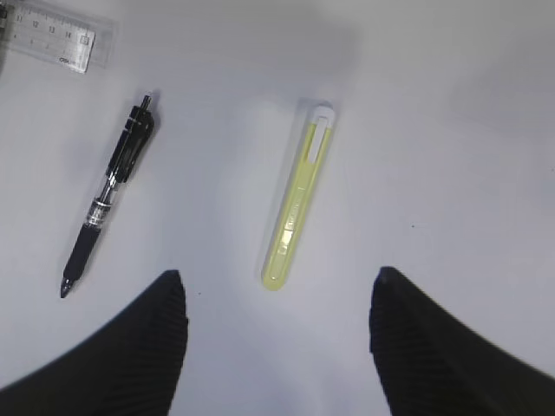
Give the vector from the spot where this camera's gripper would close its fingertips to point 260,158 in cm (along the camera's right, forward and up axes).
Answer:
(-1.1, 16.0, 4.7)

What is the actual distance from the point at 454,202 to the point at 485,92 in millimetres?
73

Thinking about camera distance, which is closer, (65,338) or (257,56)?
(257,56)

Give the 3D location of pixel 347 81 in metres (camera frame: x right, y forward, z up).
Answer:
(0.044, 0.273, 0.070)

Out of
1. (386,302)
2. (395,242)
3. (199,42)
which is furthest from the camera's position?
(395,242)

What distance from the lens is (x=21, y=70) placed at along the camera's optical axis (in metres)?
0.270

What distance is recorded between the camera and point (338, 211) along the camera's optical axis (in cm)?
28.8

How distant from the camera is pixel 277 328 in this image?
0.302 m

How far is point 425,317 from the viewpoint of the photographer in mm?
89

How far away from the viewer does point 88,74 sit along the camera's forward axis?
0.271 m

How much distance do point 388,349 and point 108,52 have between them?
0.247 m

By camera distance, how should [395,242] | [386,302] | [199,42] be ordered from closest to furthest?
[386,302]
[199,42]
[395,242]

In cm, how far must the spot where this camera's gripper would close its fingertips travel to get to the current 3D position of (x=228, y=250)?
17.5

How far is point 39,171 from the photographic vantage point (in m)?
0.281

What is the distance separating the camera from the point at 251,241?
0.291 m

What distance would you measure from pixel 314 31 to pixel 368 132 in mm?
72

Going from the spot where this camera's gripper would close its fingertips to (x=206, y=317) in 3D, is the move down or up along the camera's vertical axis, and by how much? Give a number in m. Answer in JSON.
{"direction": "down", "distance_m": 0.063}

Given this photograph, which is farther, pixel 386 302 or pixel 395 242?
pixel 395 242

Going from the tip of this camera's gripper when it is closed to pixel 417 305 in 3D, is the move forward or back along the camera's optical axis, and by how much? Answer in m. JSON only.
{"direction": "back", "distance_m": 0.027}

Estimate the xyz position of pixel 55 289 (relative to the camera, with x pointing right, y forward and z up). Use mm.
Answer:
(-154, 295, -67)

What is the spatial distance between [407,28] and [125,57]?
178 mm

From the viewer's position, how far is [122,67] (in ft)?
0.888

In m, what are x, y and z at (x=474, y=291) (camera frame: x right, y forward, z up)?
(0.136, 0.298, -0.070)

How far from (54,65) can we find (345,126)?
0.619ft

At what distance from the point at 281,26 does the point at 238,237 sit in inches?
5.52

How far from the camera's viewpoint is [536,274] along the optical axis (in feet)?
0.972

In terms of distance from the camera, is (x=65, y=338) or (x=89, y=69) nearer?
(x=89, y=69)
